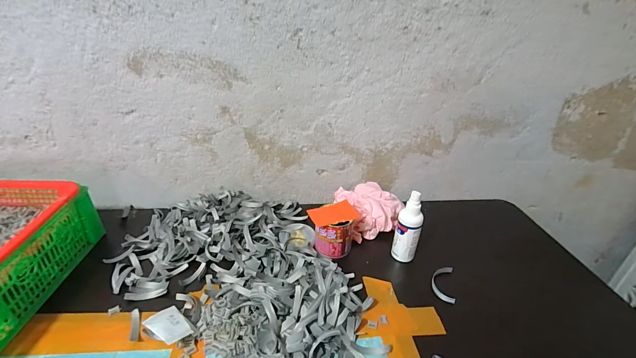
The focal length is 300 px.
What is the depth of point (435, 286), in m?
0.477
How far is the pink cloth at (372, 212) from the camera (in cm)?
60.7
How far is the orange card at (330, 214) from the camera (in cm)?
51.7
